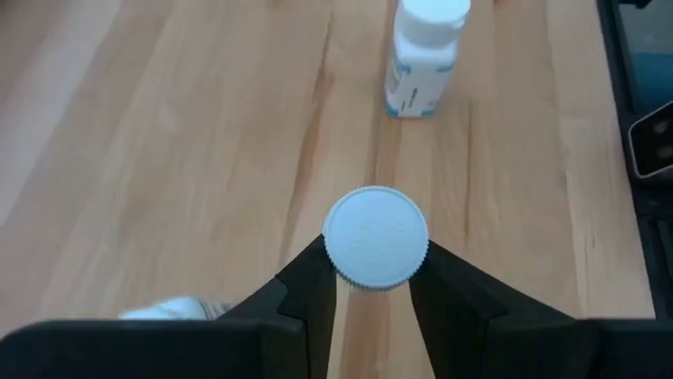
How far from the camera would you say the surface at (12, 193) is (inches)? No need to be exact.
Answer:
The camera is separated from the surface at (12, 193) by 9 inches.
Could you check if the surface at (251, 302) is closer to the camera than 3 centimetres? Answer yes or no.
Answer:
No
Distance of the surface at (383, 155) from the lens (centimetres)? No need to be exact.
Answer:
Measured from the camera, the surface at (383, 155) is 24 centimetres away.
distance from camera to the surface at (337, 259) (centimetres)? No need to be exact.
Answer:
Measured from the camera, the surface at (337, 259) is 8 centimetres away.
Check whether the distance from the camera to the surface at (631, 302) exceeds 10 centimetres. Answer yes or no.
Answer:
Yes
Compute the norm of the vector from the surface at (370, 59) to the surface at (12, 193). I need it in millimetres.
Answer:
Going straight from the surface at (370, 59) to the surface at (12, 193) covers 276 millimetres.
